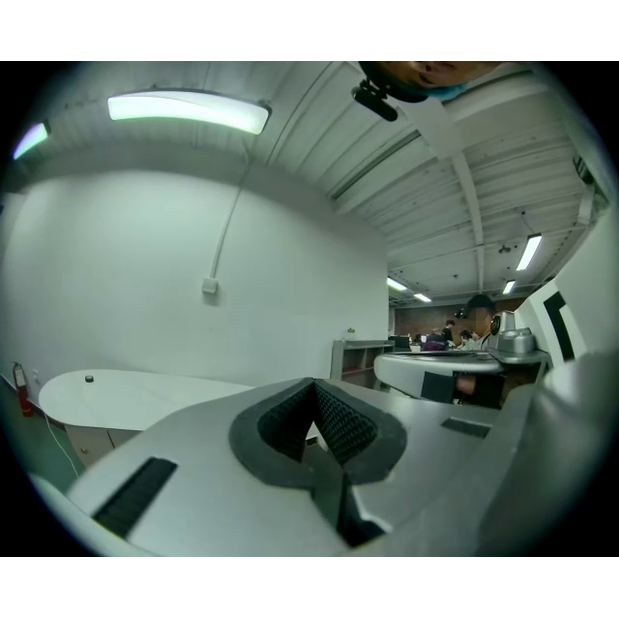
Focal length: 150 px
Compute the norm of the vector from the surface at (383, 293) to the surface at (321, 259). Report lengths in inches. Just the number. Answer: 41.7
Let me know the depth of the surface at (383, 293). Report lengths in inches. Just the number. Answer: 72.7
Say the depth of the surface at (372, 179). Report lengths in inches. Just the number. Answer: 40.8
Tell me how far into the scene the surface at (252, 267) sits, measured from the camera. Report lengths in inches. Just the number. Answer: 38.6
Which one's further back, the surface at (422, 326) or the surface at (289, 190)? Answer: surface at (422, 326)
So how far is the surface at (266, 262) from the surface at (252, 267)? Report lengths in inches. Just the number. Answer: 4.3
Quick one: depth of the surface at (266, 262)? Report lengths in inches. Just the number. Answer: 40.7
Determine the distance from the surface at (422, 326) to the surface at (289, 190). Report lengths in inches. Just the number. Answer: 209.7
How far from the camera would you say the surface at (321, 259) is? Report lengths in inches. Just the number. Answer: 51.6
